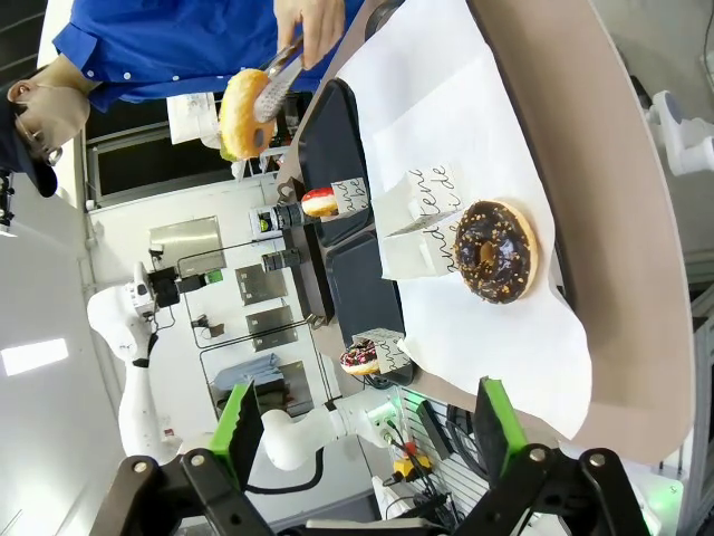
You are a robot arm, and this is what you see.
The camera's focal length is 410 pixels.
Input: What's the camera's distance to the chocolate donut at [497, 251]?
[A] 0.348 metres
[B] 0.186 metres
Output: A
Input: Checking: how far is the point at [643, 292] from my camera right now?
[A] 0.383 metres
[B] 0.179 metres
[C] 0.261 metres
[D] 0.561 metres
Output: C
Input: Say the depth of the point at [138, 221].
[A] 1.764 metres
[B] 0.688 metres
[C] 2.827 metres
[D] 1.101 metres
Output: C
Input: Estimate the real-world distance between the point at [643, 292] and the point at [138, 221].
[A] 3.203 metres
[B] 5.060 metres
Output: A
